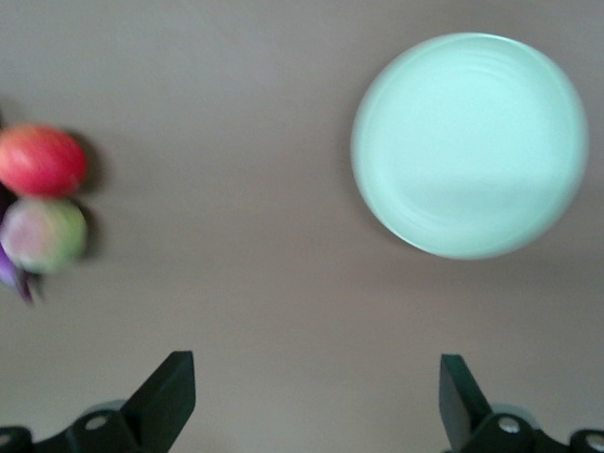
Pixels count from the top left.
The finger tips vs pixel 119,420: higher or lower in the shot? The finger tips are higher in the shot.
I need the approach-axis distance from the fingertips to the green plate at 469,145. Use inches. The green plate at 469,145: 11.0 inches.
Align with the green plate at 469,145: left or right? Pretty sure it's right.
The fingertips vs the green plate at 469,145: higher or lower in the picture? In the picture, the fingertips appear lower than the green plate at 469,145.
